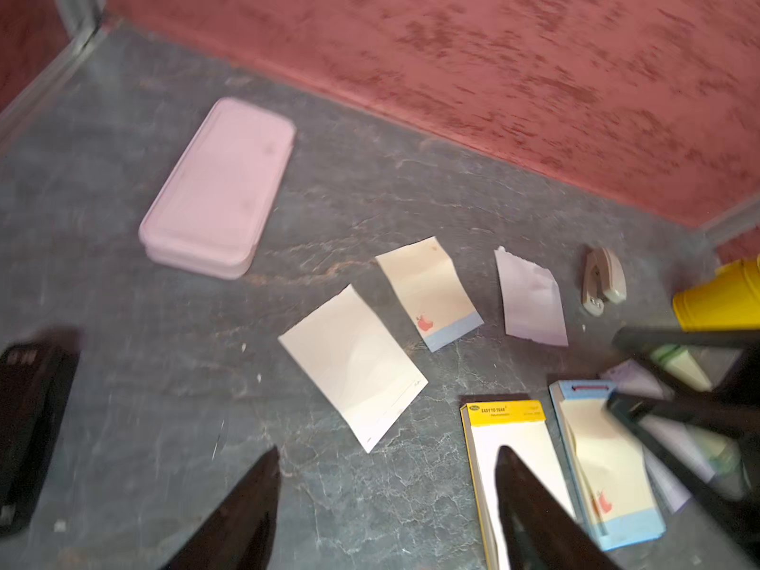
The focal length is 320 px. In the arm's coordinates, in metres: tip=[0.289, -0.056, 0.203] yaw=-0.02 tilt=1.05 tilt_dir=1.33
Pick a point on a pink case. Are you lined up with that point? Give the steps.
Pink case: pixel (202, 226)
Where the gripper would land if it went straight down: (301, 480)
Error right in the image ≈ -0.115 m
Error up in the image ≈ 0.184 m
Image right, in the arm's axes = (cos(yaw), sin(yaw)) = (cos(-0.02), sin(-0.02)) = (1.000, -0.020)
Image up, in the arm's axes = (-sin(yaw), cos(yaw)) = (0.020, 1.000)
Move = error right × image right + error up × image up = -0.115 × (1.000, -0.020) + 0.184 × (0.020, 1.000) = (-0.111, 0.186) m
Target = tip + move = (0.289, -0.056) + (-0.111, 0.186) = (0.178, 0.130) m
Distance to move = √((-0.111)² + 0.186²) = 0.217 m
Lined up (within 0.02 m)? 0.217 ≥ 0.02, so no
